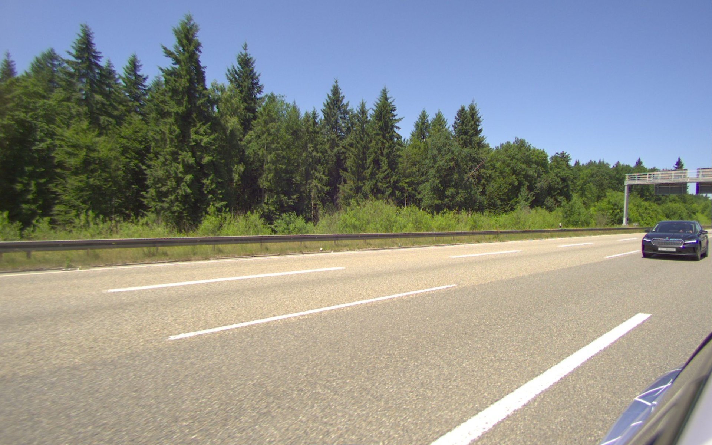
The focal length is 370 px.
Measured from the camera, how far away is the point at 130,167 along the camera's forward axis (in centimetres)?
4941

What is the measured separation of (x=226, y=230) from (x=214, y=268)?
10936 millimetres

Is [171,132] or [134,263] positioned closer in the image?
[134,263]

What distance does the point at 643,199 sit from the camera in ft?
245

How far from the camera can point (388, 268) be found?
11.4 metres

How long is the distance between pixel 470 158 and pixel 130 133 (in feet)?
194

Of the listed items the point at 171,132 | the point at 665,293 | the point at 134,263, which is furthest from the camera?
the point at 171,132

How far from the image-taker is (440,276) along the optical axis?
32.4 feet

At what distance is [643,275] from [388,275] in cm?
741

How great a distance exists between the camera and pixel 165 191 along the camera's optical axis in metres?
42.5

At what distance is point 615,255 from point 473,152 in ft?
196

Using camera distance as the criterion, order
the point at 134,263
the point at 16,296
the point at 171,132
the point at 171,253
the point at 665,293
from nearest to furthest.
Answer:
the point at 16,296
the point at 665,293
the point at 134,263
the point at 171,253
the point at 171,132

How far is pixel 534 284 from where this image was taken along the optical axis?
28.5 feet

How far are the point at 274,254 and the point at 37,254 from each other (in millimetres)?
7511

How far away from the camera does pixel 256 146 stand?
166ft

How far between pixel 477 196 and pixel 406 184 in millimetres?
14935

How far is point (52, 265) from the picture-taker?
10627 millimetres

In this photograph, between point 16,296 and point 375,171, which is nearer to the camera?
point 16,296

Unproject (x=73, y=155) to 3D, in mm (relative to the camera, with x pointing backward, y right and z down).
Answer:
(-40113, -30236, -6587)

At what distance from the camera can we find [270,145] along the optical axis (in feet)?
168

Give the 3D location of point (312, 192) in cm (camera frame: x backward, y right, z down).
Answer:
(-5818, -613, -392)

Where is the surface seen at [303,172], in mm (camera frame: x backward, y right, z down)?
(-57824, -7478, -6945)

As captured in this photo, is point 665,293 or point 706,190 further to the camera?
point 706,190
